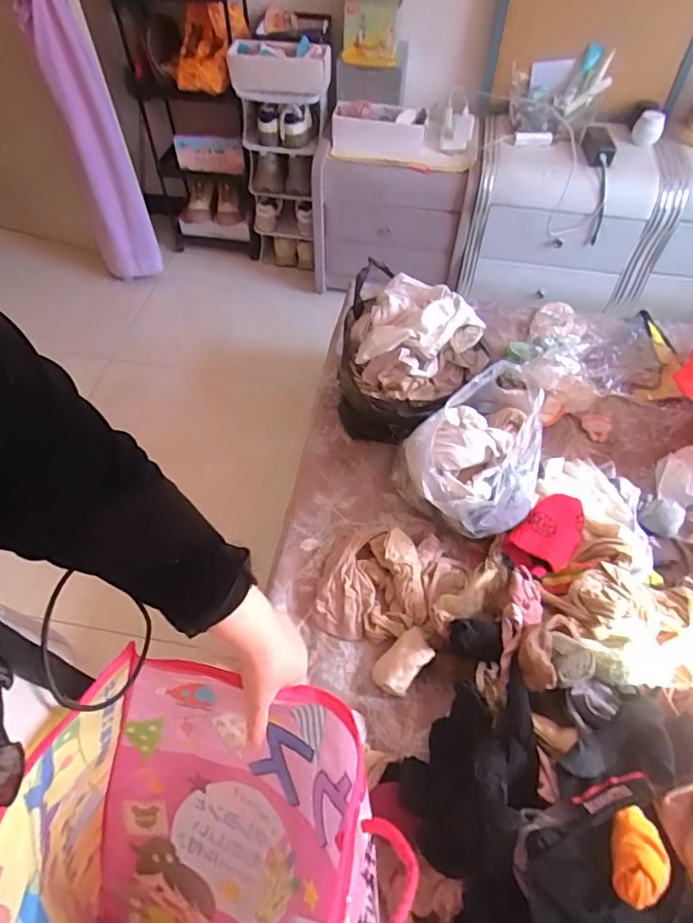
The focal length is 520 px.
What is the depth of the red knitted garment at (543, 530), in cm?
79.0
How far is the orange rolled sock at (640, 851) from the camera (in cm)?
47.4
